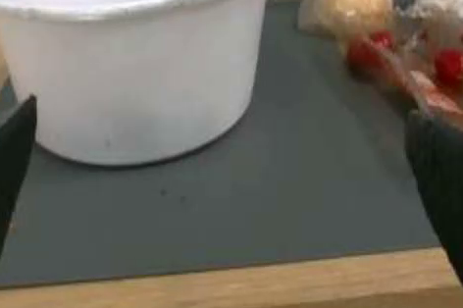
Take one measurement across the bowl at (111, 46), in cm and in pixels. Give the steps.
True size ≈ 18.2 cm
Endpoints: (6, 61), (262, 27)
Size in the image = √((262 - 6)² + (61 - 27)²) = 258 px
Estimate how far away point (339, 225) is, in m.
0.275
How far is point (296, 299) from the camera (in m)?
0.245
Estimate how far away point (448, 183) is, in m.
0.108
